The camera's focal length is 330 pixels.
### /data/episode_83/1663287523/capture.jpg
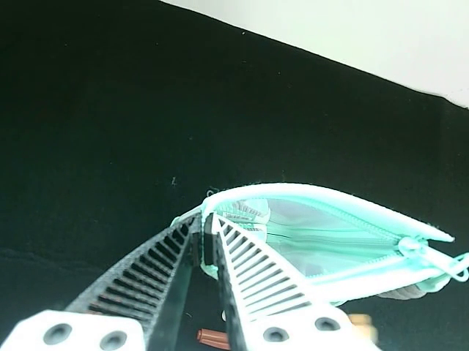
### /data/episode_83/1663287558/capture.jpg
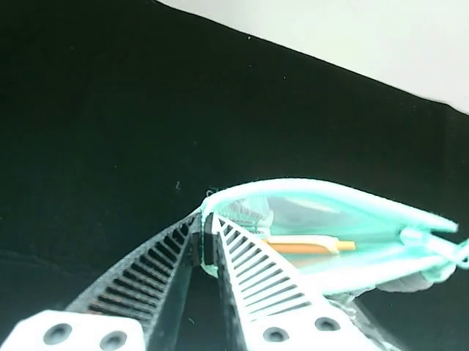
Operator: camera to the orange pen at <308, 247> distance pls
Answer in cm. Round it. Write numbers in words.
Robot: Seventeen centimetres.
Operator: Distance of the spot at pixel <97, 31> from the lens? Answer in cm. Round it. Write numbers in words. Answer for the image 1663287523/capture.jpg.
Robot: Twenty-eight centimetres.
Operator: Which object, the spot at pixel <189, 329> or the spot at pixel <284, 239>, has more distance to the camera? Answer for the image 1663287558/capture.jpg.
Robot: The spot at pixel <189, 329>.
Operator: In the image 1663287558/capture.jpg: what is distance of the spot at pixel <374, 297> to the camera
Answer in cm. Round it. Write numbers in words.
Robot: Thirty-one centimetres.
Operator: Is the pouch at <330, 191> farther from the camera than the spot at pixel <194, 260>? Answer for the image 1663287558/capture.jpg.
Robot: Yes.
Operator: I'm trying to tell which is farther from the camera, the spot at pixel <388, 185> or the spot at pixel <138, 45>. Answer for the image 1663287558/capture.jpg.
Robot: The spot at pixel <388, 185>.
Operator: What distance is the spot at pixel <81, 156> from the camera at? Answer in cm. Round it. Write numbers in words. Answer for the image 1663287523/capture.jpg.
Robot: Twenty-seven centimetres.
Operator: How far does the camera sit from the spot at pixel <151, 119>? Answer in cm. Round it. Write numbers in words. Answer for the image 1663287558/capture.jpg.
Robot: Twenty-seven centimetres.
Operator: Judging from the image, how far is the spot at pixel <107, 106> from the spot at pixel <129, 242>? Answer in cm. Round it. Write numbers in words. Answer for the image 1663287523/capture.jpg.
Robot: Eleven centimetres.
